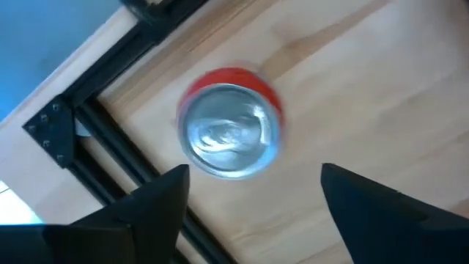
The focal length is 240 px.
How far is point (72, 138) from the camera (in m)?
0.250
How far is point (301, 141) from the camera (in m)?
0.252
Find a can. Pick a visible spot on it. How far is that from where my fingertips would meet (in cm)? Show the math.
Where the fingertips would meet: pixel (258, 175), depth ≈ 11.0 cm
Can: pixel (230, 114), depth ≈ 12.3 cm
Ahead = object depth - fingertip depth = 12.3 - 11.0 = 1.3 cm
Right of the fingertips ≈ -1.3 cm
Down from the fingertips ≈ -2.9 cm
Distance = √(ahead² + right² + down²) = √(1.3² + (-1.3)² + (-2.9)²) = 3.4 cm
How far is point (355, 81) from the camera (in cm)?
22.9
